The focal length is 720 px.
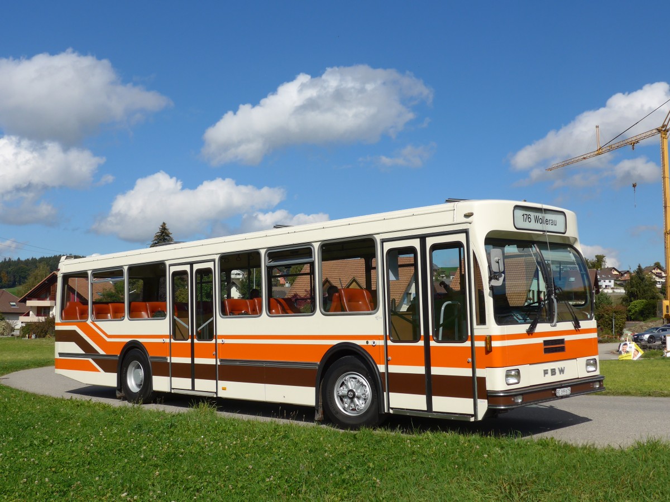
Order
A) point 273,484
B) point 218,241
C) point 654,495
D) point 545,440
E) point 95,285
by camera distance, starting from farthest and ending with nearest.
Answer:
point 95,285 → point 218,241 → point 545,440 → point 273,484 → point 654,495

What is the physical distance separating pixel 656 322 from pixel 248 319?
67475 millimetres

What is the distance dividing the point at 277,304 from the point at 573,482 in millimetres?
6389

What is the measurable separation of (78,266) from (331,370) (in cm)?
823

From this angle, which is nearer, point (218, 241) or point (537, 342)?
point (537, 342)

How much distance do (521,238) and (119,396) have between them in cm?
923

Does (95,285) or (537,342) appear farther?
(95,285)

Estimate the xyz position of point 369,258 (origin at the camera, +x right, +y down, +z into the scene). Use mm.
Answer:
(475, 104, 10000)

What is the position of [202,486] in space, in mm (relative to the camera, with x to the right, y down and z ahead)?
(-1177, 2093, 6422)

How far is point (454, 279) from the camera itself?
28.9 feet

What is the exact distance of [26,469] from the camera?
281 inches

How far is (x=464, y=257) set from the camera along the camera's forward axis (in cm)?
869

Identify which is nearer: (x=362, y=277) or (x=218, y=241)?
(x=362, y=277)

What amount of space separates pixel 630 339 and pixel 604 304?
119ft

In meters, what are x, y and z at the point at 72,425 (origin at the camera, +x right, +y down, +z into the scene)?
(-3.49, 2.32, 9.63)

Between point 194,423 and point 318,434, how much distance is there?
1.82 metres

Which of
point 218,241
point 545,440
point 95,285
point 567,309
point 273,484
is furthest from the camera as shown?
point 95,285

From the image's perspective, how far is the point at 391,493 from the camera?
595 centimetres

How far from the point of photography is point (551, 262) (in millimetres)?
9453

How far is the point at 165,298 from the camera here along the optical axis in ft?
44.9

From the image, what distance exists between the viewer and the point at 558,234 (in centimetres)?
973

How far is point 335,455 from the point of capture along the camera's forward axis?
727cm

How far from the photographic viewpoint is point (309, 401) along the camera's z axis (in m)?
10.6
